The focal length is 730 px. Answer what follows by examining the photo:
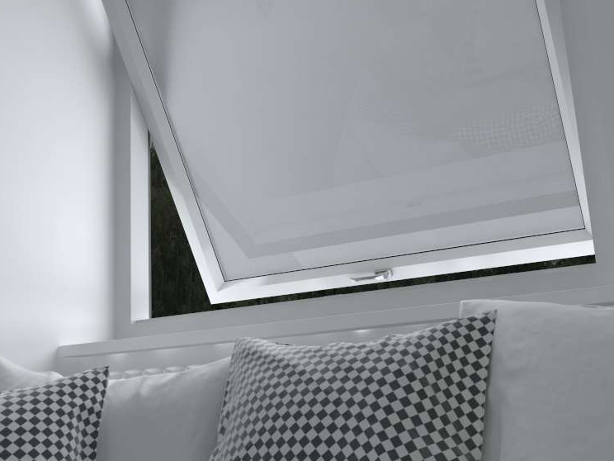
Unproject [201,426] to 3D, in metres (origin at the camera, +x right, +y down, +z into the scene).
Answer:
(-0.19, 0.35, 1.31)

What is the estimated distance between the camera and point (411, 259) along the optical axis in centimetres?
214

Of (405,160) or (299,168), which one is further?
(299,168)

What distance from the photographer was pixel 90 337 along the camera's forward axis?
2086mm

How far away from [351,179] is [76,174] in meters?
0.80

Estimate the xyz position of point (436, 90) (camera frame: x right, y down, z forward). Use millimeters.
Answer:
(345, -374, 1958)

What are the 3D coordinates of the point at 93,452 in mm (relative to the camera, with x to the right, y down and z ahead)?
(-369, 384, 1267)

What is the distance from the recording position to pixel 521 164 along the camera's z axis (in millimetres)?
1934

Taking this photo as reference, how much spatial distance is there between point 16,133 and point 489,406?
1476 mm

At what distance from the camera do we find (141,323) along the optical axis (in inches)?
83.7

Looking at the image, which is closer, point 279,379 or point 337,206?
point 279,379

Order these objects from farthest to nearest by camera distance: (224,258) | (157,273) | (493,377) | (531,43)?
1. (157,273)
2. (224,258)
3. (531,43)
4. (493,377)

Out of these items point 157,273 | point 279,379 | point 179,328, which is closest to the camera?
point 279,379

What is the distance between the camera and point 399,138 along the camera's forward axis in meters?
2.05

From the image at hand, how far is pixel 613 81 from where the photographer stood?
1.44 m

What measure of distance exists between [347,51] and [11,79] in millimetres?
916

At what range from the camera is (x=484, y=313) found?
3.83 ft

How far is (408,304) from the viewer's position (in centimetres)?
173

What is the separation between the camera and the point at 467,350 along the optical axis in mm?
1121

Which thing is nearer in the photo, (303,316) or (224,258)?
(303,316)

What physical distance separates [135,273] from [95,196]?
0.86 ft

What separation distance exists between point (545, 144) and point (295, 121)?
0.71 metres

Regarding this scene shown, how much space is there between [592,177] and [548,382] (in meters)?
0.74
